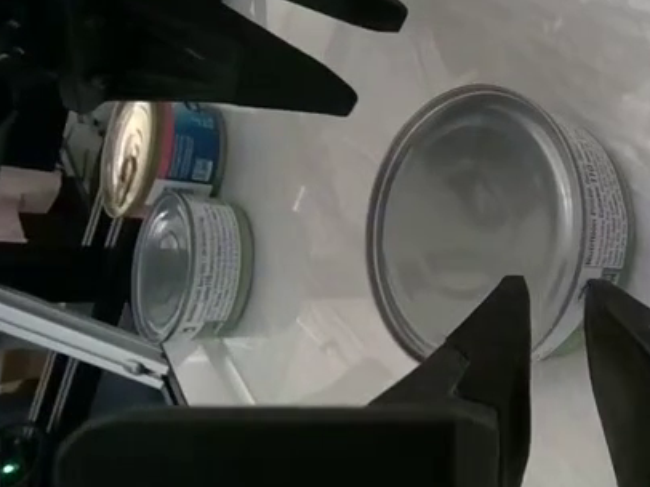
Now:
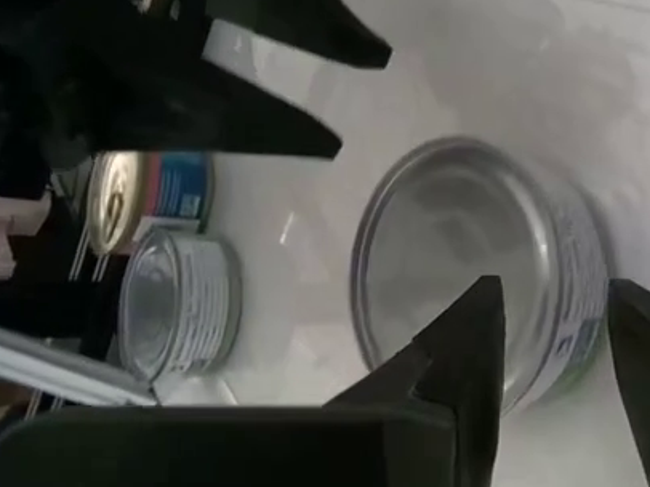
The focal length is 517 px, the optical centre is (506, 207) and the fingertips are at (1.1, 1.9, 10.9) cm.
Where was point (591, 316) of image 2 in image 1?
[612, 265]
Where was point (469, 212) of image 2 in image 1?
[490, 168]
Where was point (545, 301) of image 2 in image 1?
[568, 247]
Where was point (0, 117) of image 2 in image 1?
[15, 51]
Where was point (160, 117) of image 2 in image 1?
[178, 66]
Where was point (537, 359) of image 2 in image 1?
[556, 309]
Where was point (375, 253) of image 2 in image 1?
[390, 214]
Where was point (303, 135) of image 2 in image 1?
[319, 87]
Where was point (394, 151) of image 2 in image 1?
[410, 109]
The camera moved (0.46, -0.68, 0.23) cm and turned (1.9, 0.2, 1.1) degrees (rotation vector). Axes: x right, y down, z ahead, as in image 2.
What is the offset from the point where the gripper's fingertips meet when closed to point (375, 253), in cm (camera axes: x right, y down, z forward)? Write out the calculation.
In image 1: (390, 214)
Lens distortion: small
Without the rotation = (390, 214) rotated by (-1.9, -0.2, -1.1) degrees = (388, 233)
Shift in y = 233 − 253 = -20 px
Pixels from centre = 233 − 207 = 26 px
Depth = (focal length × move down − pixels from centre × move ahead) / shift = (517 × (-0.68) − 26 × 0.23) / (-20) = (-351.56 − 5.98) / (-20) = -357.54 / (-20) = 17.9 cm
Right of the camera = (x − centre x) × depth / focal length = (375 − 506) × 17.9 / 517 = -4.5 cm
Down from the camera = (y − centre y) × depth / focal length = (253 − 207) × 17.9 / 517 = 1.6 cm
Offset = (right, down, depth) − fingertips = (-4.5, 1.6, 17.9) − (1.1, 1.9, 10.9) = (-5.6, -0.3, 7.0) cm
Between the fingers? no
